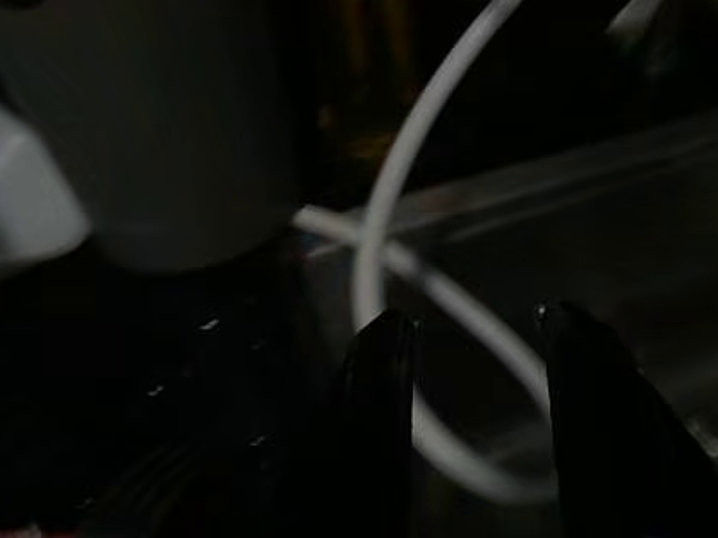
Q: From the camera's point of view, is the point at (352, 52) or the point at (664, 328) farther away?
A: the point at (664, 328)
Q: depth from camera for the point at (413, 286)
A: about 383mm
Q: Estimate the camera's range to the point at (9, 74).
A: about 326mm
Q: How much greater is the camera distance to the point at (345, 76) than to the point at (556, 348)?
A: about 295mm
Q: Can you estimate how far the point at (345, 76) is from the point at (413, 286)?
A: about 123mm
